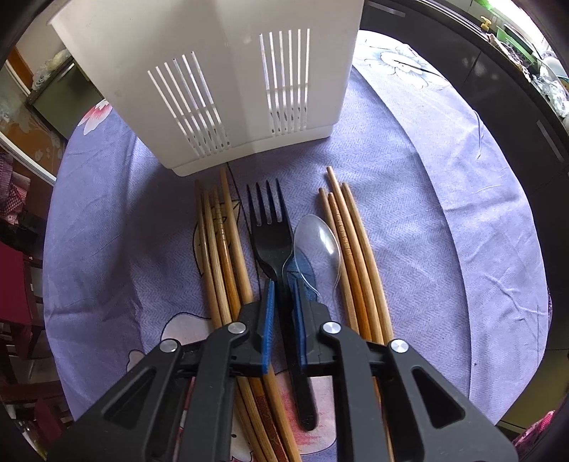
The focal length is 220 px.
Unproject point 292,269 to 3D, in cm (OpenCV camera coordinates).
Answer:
(0.6, 2.2, 13.1)

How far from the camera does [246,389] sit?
0.356 feet

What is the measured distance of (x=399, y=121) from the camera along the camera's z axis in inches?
6.47

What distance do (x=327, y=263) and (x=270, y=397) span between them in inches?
3.67

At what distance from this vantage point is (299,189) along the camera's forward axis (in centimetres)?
14.8

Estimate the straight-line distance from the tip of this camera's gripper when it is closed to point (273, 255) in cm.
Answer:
2.2

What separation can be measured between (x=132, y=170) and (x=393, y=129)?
24.2 centimetres

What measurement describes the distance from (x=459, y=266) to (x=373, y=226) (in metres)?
0.080

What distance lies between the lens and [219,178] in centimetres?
15.4

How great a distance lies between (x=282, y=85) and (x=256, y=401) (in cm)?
18.8

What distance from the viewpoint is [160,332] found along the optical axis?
0.123 m

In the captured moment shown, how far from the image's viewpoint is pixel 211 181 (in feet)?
0.504

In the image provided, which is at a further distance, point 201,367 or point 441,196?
point 441,196

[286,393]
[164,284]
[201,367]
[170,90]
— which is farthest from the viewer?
[164,284]

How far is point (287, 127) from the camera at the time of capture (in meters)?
0.136

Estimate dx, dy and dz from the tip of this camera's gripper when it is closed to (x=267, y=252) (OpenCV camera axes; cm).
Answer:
(-0.9, -2.3, 0.3)

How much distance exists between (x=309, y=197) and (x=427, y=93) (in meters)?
0.219

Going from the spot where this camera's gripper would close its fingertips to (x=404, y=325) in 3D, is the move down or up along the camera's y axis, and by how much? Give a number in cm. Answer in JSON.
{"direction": "down", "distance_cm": 2.6}

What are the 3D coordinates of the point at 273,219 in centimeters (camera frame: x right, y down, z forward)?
(-0.6, -0.9, 14.2)

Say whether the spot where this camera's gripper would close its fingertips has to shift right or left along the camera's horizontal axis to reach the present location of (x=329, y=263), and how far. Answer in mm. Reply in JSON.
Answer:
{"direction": "right", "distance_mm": 29}

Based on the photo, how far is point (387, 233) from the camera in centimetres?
13.6

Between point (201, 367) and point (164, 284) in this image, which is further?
point (164, 284)

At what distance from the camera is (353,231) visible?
133 millimetres

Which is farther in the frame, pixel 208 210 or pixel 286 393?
pixel 208 210

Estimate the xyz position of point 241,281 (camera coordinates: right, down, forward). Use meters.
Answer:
(-0.025, 0.030, 0.130)

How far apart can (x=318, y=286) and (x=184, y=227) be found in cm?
9.9

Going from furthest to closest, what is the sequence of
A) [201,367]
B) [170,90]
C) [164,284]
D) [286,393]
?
[164,284] → [286,393] → [170,90] → [201,367]
